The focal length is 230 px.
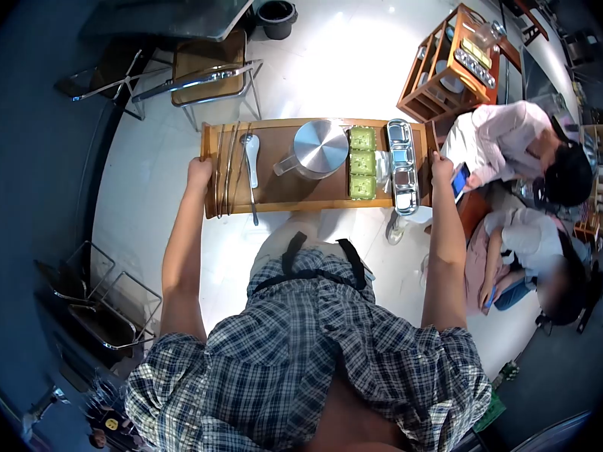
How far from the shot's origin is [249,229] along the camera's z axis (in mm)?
1526

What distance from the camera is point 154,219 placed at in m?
1.542

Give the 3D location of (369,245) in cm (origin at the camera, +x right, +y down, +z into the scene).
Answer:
(45.8, 13.1, 151.6)

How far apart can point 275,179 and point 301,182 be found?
0.070 meters

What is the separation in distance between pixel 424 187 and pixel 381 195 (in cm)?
14.9

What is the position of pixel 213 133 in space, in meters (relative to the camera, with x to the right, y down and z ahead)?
(-0.241, -0.253, 0.566)

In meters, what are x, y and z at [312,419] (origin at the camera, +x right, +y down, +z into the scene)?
(0.010, 0.153, 0.135)

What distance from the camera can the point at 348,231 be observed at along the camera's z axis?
147.2cm

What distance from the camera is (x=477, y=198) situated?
0.950 metres

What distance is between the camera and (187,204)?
42.3 centimetres

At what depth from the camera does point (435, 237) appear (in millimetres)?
426

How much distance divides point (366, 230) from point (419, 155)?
2.975 feet

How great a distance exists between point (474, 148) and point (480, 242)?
18.98 inches

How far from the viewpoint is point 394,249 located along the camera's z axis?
1.559 metres

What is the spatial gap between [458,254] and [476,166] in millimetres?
807

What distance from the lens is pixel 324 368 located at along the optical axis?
0.193 metres

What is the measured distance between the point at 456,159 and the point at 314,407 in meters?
1.048

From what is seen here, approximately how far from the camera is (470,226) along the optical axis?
39.03 inches
